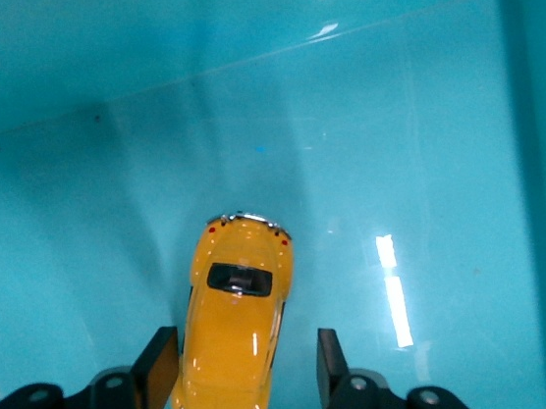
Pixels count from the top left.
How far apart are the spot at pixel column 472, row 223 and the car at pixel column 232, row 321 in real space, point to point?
About 12.3 cm
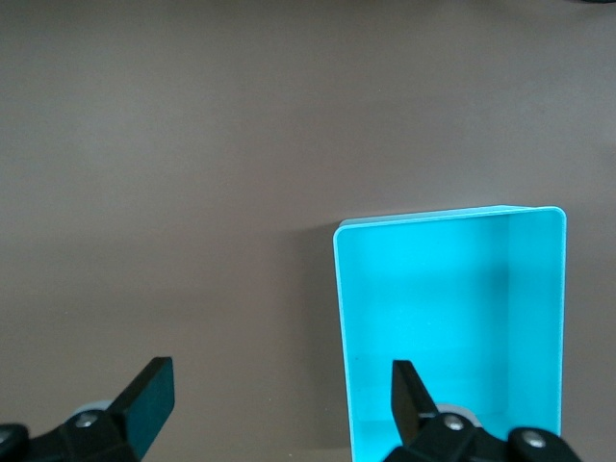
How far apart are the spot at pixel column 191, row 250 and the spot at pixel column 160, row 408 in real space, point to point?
About 38.0 cm
